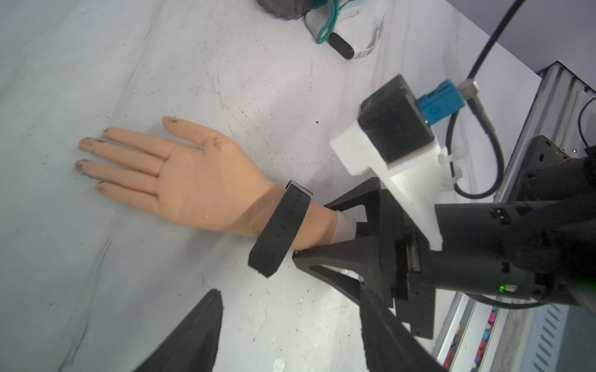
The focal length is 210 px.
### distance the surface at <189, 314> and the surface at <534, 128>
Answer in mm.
550 mm

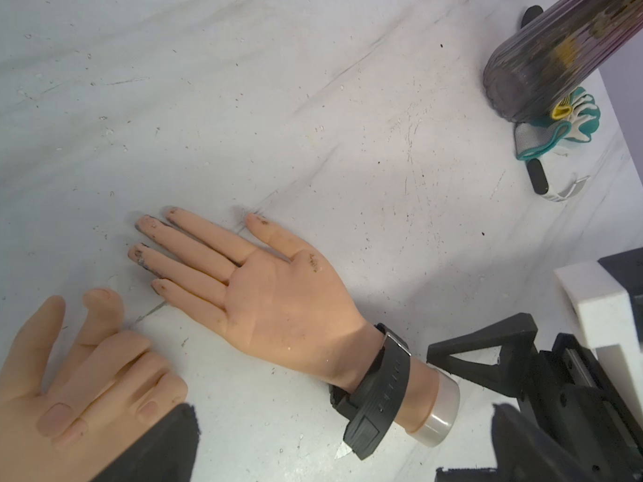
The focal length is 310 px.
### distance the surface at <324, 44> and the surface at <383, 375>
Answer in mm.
309 mm

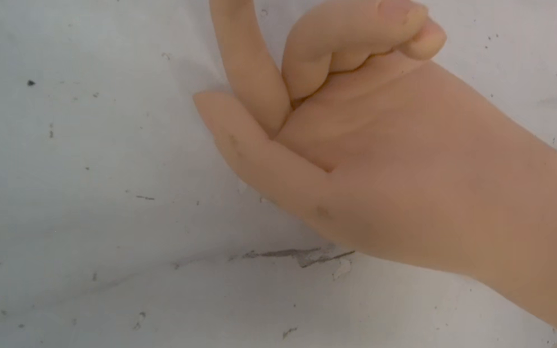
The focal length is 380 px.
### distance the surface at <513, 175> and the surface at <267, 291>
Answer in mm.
98 mm

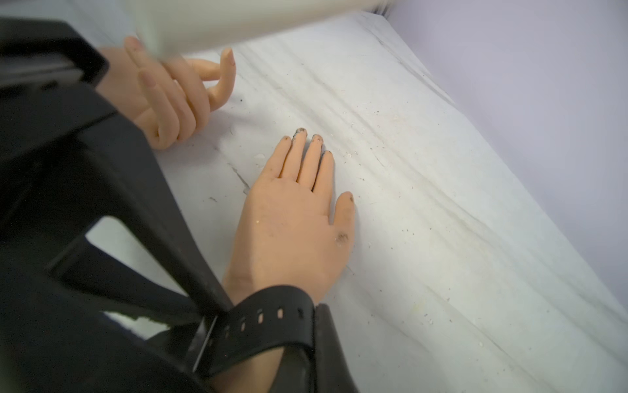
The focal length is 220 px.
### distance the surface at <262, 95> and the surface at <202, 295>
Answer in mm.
232 mm

